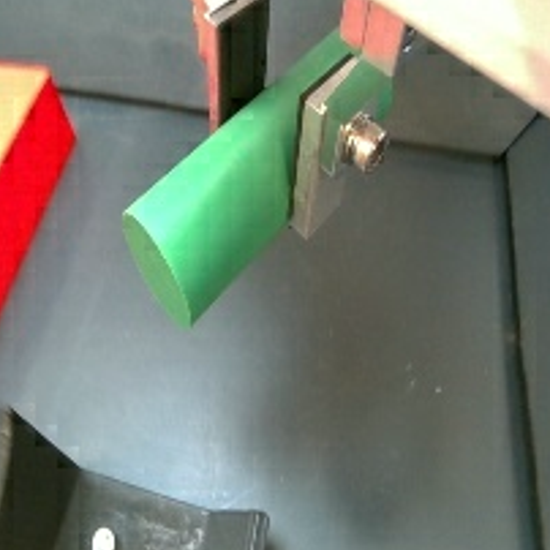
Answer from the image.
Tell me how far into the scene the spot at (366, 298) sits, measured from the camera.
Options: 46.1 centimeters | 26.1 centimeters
26.1 centimeters
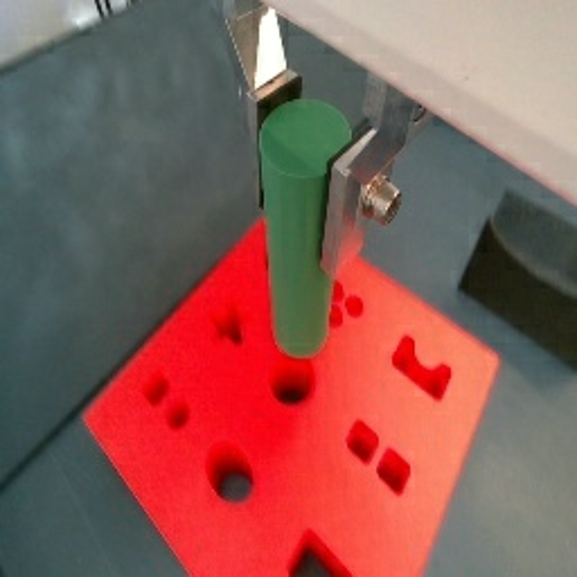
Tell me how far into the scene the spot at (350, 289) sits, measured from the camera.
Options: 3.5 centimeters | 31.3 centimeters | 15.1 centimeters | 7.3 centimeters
31.3 centimeters
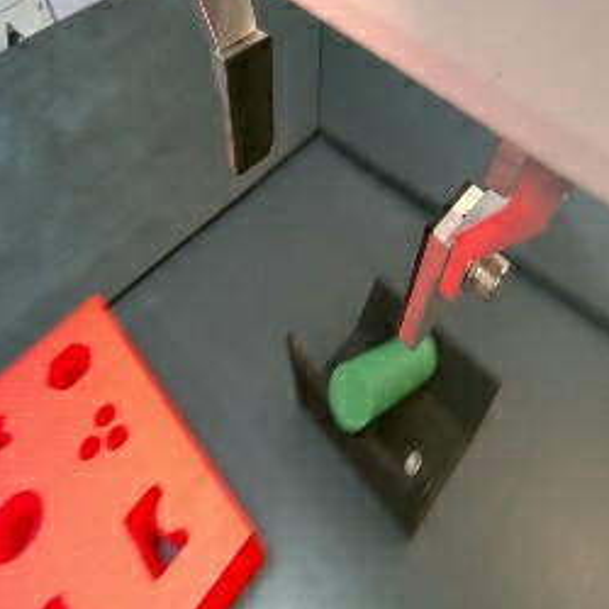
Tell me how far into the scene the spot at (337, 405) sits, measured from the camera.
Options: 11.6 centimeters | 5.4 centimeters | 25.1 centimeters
25.1 centimeters
